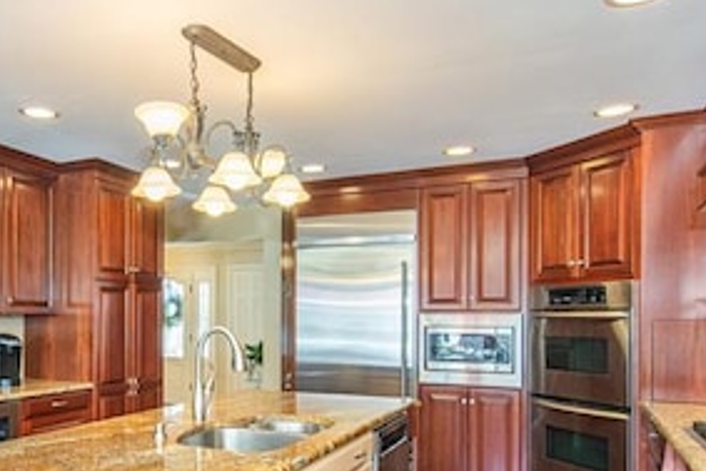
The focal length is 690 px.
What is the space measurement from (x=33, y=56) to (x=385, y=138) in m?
2.00

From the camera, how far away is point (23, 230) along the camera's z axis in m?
4.05

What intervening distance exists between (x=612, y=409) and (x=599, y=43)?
2019mm

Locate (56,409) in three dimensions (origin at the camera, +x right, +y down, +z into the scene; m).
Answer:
(-1.74, 1.01, 3.70)

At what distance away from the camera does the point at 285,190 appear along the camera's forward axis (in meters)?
2.82

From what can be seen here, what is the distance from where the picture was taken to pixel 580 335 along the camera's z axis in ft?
13.7

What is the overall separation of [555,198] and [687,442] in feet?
7.32

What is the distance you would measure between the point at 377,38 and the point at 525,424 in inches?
111

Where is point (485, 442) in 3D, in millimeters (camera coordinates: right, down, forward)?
(828, 1357, 4518)

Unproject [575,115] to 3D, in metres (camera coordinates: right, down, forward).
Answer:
(1.05, -0.55, 3.82)

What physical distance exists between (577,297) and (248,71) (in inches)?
96.9

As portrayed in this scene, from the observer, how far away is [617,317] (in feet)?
13.1

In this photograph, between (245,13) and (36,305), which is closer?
(245,13)

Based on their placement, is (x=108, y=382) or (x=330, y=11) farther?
(x=108, y=382)

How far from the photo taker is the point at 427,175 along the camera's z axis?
490 centimetres

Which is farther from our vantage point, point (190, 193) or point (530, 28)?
point (190, 193)

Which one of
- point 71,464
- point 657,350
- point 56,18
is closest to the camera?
point 71,464

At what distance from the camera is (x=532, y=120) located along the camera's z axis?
3871mm

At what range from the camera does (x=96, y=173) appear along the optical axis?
169 inches

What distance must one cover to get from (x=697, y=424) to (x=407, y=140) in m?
2.09

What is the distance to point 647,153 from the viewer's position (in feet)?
13.2

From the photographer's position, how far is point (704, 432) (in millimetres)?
2592

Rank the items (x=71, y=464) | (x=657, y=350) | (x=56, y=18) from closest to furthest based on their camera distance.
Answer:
(x=71, y=464) → (x=56, y=18) → (x=657, y=350)
